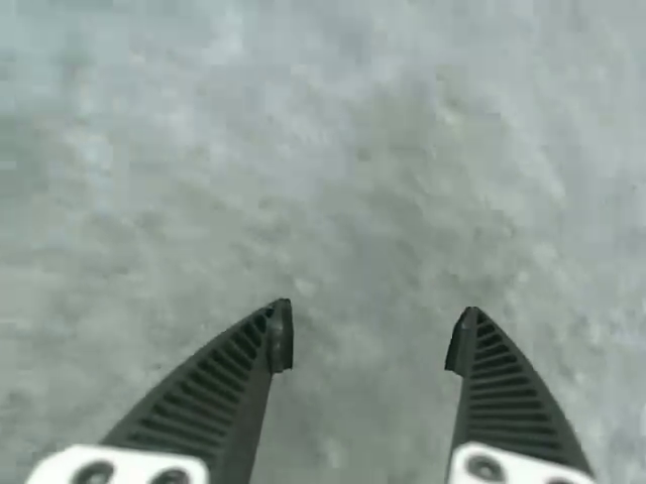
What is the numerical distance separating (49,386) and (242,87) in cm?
9.0

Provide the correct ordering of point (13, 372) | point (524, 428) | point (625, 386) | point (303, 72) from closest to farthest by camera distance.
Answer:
1. point (524, 428)
2. point (13, 372)
3. point (303, 72)
4. point (625, 386)

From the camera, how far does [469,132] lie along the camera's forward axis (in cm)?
15.0

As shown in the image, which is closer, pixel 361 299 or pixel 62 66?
pixel 62 66

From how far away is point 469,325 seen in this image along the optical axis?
0.385 feet

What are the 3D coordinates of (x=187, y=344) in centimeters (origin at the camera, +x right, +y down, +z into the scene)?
(-3.8, 2.7, 12.0)

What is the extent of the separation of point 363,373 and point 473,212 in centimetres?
6.3

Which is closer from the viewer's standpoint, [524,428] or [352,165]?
[524,428]

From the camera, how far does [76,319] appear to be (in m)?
0.111

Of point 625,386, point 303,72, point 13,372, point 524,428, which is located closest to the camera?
point 524,428

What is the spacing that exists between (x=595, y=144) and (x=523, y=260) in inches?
2.13

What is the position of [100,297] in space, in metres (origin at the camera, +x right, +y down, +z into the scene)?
(-0.058, 0.014, 0.113)

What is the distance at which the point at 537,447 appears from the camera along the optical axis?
3.16 inches

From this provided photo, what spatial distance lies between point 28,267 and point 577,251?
0.561 feet

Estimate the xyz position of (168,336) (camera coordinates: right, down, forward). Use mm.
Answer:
(-43, 24, 119)

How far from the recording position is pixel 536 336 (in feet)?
0.523

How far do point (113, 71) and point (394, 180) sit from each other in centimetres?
8.2

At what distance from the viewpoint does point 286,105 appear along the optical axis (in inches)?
5.09

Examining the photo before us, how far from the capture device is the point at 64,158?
11.1cm

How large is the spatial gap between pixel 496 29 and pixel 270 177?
0.310 feet

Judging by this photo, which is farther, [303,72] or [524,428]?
[303,72]

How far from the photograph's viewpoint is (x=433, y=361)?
5.73 inches

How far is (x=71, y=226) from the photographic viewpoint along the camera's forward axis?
111 mm
